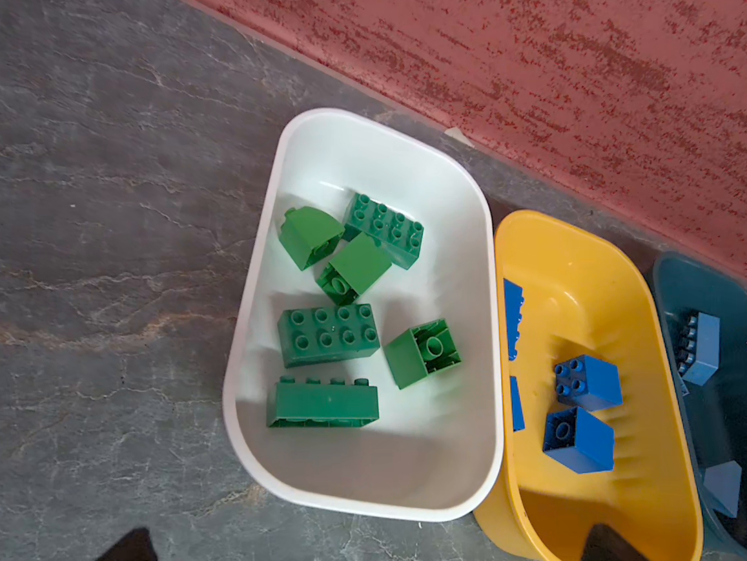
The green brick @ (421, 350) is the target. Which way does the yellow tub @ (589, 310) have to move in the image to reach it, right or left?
left
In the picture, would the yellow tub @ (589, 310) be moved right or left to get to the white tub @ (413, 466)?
left
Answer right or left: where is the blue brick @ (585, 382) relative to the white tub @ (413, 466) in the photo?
right
